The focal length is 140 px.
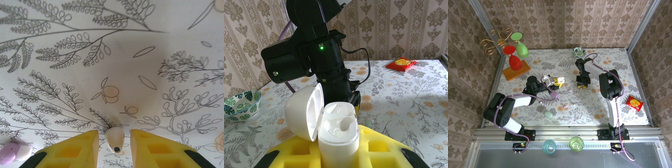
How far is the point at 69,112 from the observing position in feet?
0.30

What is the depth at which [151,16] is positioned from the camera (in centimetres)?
5.7

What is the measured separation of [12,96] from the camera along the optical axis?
87mm

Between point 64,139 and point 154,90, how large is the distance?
0.09m

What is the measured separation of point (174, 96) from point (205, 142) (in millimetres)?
58

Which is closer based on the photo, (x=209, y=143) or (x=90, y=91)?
(x=90, y=91)

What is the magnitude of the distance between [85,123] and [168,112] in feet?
0.19

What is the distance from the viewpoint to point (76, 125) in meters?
0.10

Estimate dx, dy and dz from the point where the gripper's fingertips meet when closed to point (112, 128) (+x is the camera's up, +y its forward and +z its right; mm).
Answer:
(4, 5, -2)

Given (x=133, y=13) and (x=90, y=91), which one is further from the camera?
(x=90, y=91)

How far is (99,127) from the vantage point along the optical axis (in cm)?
10.1

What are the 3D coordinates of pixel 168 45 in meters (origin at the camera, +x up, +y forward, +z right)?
(0.018, 0.063, 0.026)

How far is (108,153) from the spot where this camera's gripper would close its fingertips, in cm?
3.9

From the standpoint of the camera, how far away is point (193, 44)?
62 millimetres

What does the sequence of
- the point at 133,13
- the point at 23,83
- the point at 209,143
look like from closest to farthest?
the point at 133,13 → the point at 23,83 → the point at 209,143

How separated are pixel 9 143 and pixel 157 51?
13.7 cm

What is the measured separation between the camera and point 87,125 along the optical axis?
0.10 metres

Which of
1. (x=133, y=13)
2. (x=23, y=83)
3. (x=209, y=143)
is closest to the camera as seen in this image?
(x=133, y=13)

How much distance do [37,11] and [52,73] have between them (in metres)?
0.03

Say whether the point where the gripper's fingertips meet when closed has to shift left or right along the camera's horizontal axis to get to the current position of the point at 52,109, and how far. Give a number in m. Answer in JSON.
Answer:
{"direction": "left", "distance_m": 0.042}

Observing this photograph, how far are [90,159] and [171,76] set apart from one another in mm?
59

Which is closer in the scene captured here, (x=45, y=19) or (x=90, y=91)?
(x=45, y=19)

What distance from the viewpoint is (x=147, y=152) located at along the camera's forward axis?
62mm

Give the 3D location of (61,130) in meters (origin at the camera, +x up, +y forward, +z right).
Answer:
(-0.036, 0.105, -0.040)

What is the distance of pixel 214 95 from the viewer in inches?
3.11

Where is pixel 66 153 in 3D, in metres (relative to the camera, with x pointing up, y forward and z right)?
(-0.037, 0.072, -0.024)

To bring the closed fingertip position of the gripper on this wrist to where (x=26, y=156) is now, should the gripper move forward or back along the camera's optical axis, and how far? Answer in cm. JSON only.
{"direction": "forward", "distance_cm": 2.3}
